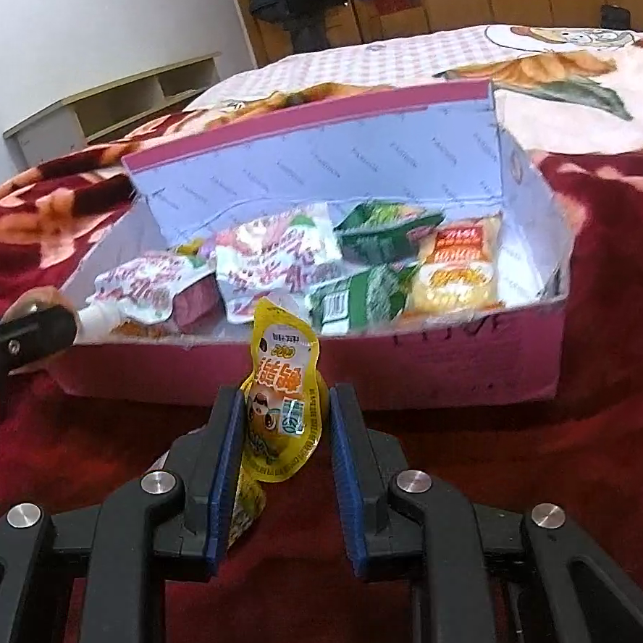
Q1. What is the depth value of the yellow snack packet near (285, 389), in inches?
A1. 4.4

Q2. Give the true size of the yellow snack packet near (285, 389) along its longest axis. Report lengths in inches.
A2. 1.8

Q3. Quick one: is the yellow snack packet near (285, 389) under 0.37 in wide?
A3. no

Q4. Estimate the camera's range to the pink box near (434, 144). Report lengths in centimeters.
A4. 26.1

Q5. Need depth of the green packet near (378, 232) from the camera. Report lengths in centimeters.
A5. 23.2

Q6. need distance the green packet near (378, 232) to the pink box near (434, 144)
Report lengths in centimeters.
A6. 8.1

